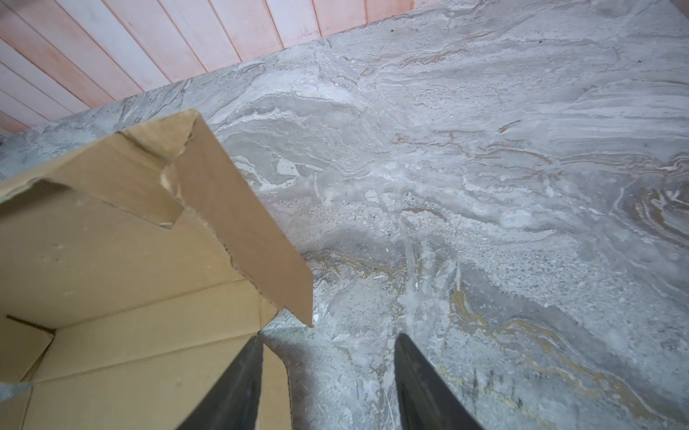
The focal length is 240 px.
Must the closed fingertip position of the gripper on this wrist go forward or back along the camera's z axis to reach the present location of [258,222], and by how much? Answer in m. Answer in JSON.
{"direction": "forward", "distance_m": 0.055}

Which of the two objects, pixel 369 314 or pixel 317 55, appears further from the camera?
pixel 317 55

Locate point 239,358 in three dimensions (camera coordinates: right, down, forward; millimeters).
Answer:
(-29, 46, 80)

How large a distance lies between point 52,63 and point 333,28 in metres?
0.483

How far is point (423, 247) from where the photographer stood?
0.709 ft

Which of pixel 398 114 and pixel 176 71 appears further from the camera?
pixel 176 71

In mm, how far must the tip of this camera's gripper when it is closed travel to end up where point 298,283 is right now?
95

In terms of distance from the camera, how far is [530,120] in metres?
0.235

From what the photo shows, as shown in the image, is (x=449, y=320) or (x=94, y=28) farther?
(x=94, y=28)

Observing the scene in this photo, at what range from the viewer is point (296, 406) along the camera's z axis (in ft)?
0.639

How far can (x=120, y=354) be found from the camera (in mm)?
247

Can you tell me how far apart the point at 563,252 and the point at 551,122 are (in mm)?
121

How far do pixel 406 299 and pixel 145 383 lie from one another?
25.3 cm

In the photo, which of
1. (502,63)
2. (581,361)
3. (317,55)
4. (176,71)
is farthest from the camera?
(176,71)

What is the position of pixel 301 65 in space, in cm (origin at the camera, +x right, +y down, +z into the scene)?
(-3.8, -20.1, 35.8)

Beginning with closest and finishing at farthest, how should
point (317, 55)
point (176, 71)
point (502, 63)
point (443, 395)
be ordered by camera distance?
point (443, 395) → point (502, 63) → point (317, 55) → point (176, 71)

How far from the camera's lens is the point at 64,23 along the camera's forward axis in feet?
1.189

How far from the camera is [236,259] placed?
0.389ft

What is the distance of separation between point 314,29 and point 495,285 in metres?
0.393

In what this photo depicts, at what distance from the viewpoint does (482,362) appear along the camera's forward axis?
175 millimetres

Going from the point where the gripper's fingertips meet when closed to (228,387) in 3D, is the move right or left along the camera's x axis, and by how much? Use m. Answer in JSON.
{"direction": "left", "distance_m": 0.027}

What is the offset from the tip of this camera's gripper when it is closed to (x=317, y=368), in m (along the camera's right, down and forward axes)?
(-0.007, 0.074, 0.107)

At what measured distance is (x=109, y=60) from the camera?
0.410 meters

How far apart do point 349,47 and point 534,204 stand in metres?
0.295

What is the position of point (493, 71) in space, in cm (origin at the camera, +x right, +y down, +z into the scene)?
(18.4, -14.4, 26.7)

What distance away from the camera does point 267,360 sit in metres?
0.186

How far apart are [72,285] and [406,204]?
1.072 ft
